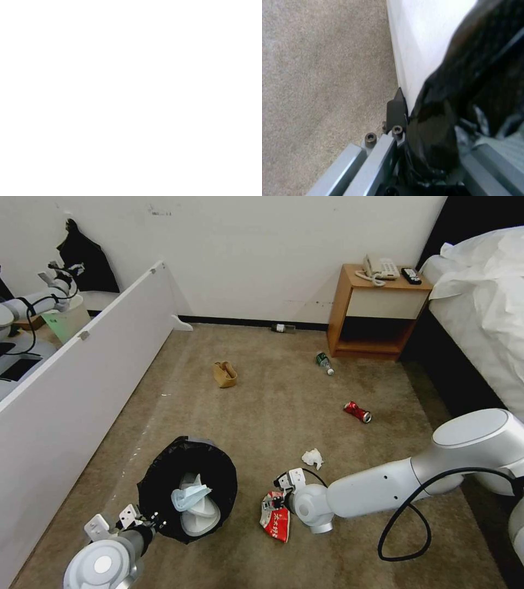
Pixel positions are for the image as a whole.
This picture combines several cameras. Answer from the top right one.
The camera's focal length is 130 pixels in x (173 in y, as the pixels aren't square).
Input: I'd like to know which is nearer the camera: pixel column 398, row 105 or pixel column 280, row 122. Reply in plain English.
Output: Pixel column 398, row 105 is the nearer one.
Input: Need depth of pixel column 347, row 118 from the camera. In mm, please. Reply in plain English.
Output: It's about 268 millimeters away.
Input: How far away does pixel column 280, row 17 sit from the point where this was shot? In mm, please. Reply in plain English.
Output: Approximately 223 millimeters.
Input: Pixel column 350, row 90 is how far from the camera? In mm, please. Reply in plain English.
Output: Its depth is about 270 millimeters.
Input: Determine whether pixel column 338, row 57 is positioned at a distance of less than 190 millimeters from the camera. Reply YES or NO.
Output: NO
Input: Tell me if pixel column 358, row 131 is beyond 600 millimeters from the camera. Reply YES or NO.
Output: NO
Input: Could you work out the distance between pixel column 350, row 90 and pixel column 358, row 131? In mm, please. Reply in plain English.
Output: I get 67 millimeters.
